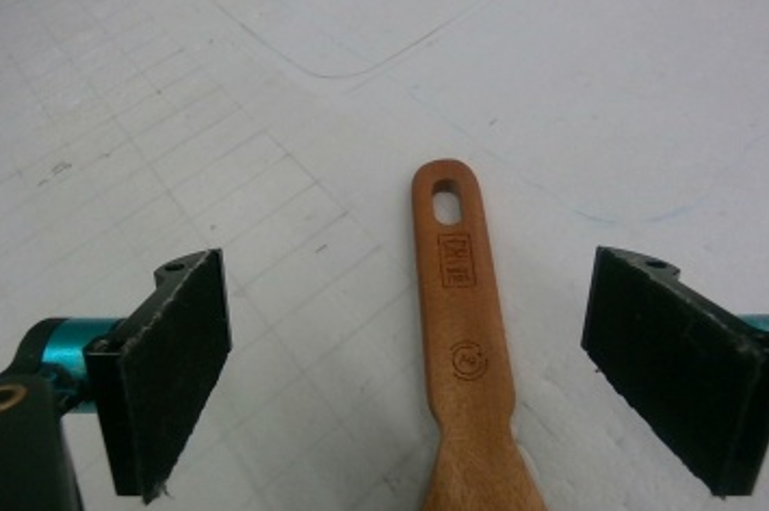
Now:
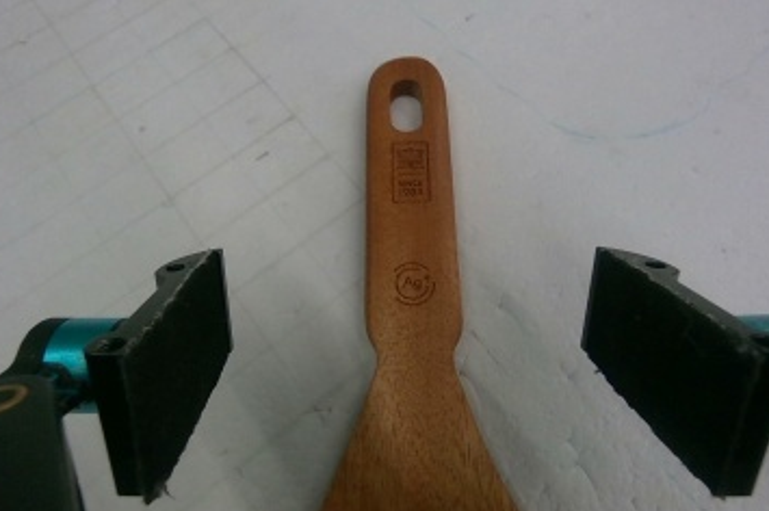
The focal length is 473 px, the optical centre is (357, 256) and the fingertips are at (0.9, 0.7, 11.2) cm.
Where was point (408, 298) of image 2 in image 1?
[465, 374]
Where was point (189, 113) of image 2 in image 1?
[254, 212]
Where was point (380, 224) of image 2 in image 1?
[433, 307]
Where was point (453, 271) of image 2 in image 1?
[503, 348]
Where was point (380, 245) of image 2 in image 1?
[435, 326]
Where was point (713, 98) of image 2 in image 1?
[714, 184]
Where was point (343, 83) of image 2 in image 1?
[388, 183]
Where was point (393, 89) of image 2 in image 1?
[433, 188]
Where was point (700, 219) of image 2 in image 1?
[718, 292]
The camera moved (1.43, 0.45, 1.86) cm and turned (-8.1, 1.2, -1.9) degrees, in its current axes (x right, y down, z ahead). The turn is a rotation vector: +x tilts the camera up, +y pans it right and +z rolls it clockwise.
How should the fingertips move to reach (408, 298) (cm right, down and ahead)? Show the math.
In image 1: (465, 374)
Lens distortion: small
Corrected for the turn = (465, 374) rotated by (8.1, -1.2, 1.9) degrees = (449, 308)
Disparity in x = 449 - 408 = 41 px
Pixels from centre = 449 - 357 = 92 px
Depth = (focal length * move right - pixels from centre * move ahead) / disparity = (473 * 1.43 - 92 * 1.86) / 41 = (676.39 - 171.12) / 41 = 505.27 / 41 = 12.3 cm
Right of the camera = (x - centre x) * depth / focal length = (408 - 357) * 12.3 / 473 = 1.3 cm
Down from the camera = (y - centre y) * depth / focal length = (298 - 256) * 12.3 / 473 = 1.1 cm
Offset = (right, down, depth) - fingertips = (1.3, 1.1, 12.3) - (0.9, 0.7, 11.2) = (0.4, 0.4, 1.1) cm
Between the fingers? maybe
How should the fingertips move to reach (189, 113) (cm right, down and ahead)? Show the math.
In image 1: (254, 212)
Lens distortion: small
Corrected for the turn = (254, 212) rotated by (8.1, -1.2, 1.9) degrees = (244, 139)
Disparity in x = 244 - 189 = 55 px
Pixels from centre = 244 - 357 = -113 px
Depth = (focal length * move right - pixels from centre * move ahead) / disparity = (473 * 1.43 - (-113) * 1.86) / 55 = (676.39 - (-210.18)) / 55 = 886.57 / 55 = 16.1 cm
Right of the camera = (x - centre x) * depth / focal length = (189 - 357) * 16.1 / 473 = -5.7 cm
Down from the camera = (y - centre y) * depth / focal length = (113 - 256) * 16.1 / 473 = -4.9 cm
Offset = (right, down, depth) - fingertips = (-5.7, -4.9, 16.1) - (0.9, 0.7, 11.2) = (-6.6, -5.6, 4.9) cm
Between the fingers? no
